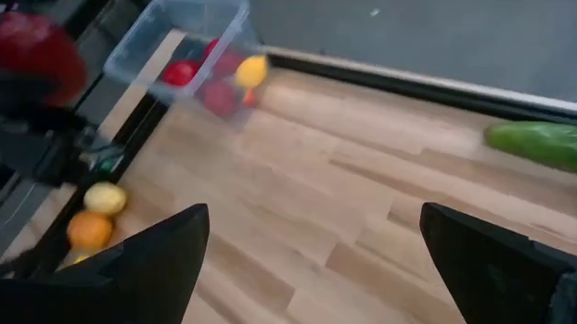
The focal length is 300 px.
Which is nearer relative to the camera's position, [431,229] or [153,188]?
[431,229]

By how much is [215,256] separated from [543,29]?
165.4cm

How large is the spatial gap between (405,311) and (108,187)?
0.54m

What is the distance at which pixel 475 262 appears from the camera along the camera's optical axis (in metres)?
0.08

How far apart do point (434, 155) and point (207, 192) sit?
14.34 inches

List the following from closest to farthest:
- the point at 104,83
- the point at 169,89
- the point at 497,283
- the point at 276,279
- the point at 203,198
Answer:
the point at 497,283 → the point at 276,279 → the point at 169,89 → the point at 203,198 → the point at 104,83

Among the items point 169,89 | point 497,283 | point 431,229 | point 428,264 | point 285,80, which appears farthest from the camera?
point 285,80

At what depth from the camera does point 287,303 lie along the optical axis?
1.291 feet

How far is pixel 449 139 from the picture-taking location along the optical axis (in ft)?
1.31

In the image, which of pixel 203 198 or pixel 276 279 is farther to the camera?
pixel 203 198

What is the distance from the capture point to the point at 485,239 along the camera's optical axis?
76 mm

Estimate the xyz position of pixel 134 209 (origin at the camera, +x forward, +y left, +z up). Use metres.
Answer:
(0.574, 0.293, -0.091)

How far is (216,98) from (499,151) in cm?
40.0

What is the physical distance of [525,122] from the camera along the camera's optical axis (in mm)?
343

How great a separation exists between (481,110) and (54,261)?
78.4 centimetres

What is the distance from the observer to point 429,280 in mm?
342

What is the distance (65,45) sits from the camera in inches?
11.52

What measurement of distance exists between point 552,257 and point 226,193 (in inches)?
18.60

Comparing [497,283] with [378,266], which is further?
[378,266]

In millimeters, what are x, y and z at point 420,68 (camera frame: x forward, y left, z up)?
(1450, -641, 457)

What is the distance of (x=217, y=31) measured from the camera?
58.0cm

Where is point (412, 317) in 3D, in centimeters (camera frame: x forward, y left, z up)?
(33.3, -13.9, -17.6)

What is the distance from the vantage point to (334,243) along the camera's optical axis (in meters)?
0.40
